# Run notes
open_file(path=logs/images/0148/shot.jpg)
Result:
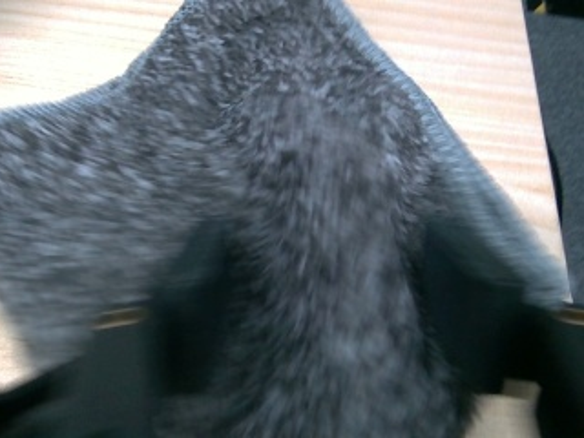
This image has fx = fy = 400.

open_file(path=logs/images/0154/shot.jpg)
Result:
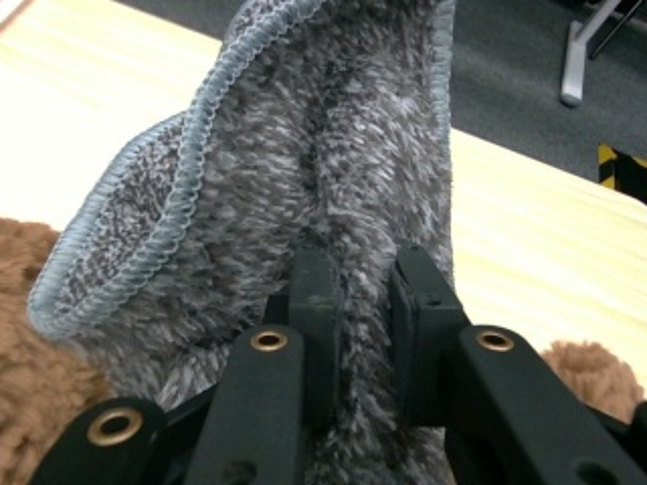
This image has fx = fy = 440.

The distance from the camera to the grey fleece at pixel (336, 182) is 9.9 centimetres.
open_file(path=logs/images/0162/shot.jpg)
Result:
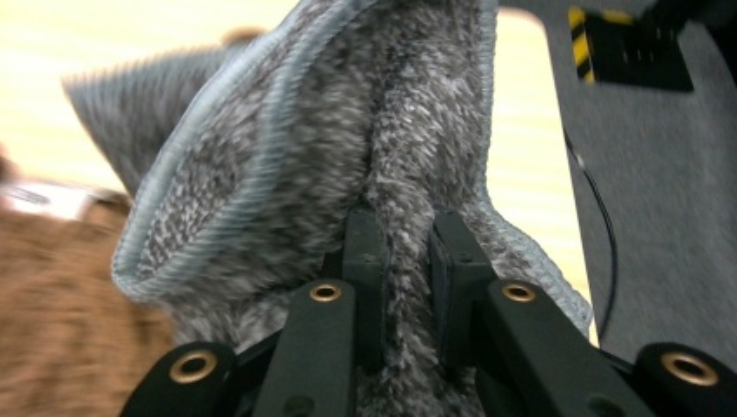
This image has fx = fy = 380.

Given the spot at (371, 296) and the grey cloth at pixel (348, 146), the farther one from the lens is the grey cloth at pixel (348, 146).
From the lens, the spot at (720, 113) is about 118.2 centimetres away.
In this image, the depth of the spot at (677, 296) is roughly 90.9 centimetres.
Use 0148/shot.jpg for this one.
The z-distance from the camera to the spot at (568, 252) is 79.9 centimetres.
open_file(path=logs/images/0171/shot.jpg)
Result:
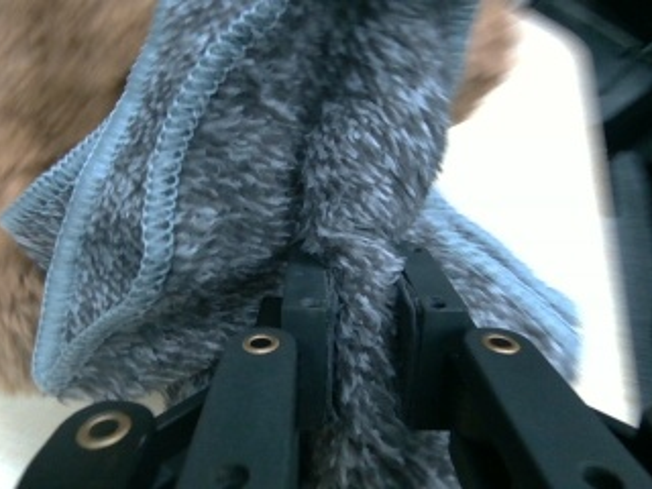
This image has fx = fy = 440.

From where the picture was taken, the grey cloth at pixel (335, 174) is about 8.3 centimetres away.
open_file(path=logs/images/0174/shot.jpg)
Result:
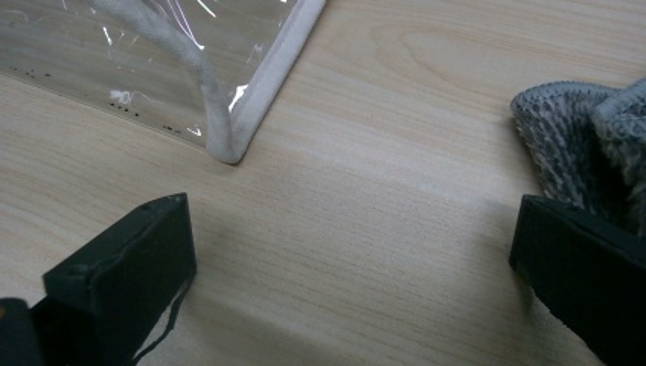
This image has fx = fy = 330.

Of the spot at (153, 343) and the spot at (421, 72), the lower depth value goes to the spot at (153, 343).
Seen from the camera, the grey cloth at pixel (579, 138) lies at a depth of 9.9 centimetres.
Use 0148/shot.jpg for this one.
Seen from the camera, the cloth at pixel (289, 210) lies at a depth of 9.9 centimetres.
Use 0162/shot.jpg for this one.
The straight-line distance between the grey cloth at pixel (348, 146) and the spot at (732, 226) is 132.7 centimetres.
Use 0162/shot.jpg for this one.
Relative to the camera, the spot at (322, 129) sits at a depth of 10.3 centimetres.
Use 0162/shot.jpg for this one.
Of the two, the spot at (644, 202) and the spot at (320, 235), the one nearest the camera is the spot at (320, 235).
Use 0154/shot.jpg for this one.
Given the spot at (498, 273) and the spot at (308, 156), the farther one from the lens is the spot at (498, 273).
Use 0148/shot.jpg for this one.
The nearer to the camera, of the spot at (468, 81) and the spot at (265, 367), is the spot at (265, 367).
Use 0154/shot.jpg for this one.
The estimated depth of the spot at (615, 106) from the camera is 162.1 centimetres.
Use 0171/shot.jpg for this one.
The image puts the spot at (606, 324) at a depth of 27.0 centimetres.
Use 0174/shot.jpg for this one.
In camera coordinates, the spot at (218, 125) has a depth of 11.1 centimetres.
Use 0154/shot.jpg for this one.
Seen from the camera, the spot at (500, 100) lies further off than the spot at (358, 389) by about 139.8 centimetres.
